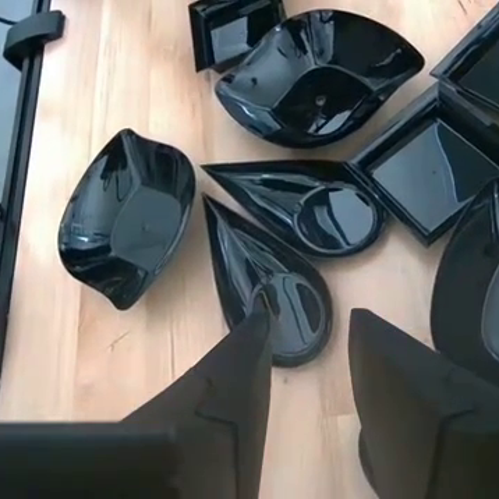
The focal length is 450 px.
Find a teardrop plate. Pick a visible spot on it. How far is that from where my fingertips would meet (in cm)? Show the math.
Where the fingertips would meet: at (314, 328), depth ≈ 10.9 cm
Teardrop plate: at (272, 282), depth ≈ 21.7 cm
Ahead = object depth - fingertip depth = 21.7 - 10.9 = 10.8 cm
Right of the fingertips ≈ -1.0 cm
Down from the fingertips ≈ -0.4 cm
Distance = √(ahead² + right² + down²) = √(10.8² + (-1.0)² + (-0.4)²) = 10.9 cm
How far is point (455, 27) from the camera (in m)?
0.245
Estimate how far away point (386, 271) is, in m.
0.212
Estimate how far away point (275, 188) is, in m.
0.229
